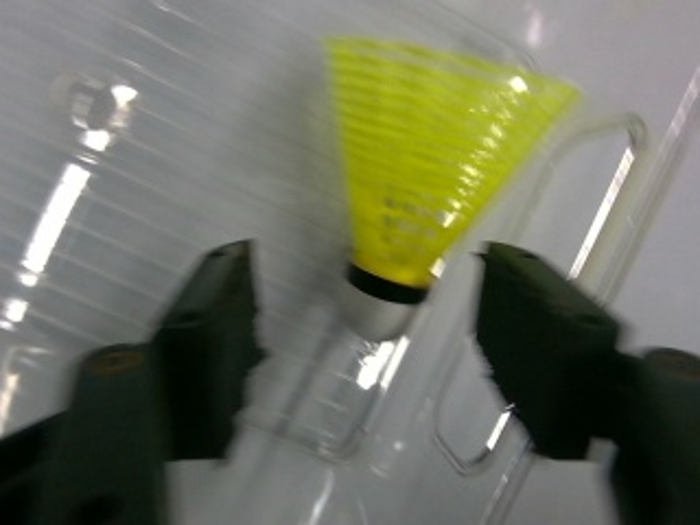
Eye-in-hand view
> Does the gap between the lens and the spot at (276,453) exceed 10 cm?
yes
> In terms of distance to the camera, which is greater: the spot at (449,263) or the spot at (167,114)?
the spot at (449,263)
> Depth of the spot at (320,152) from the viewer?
15.6 cm
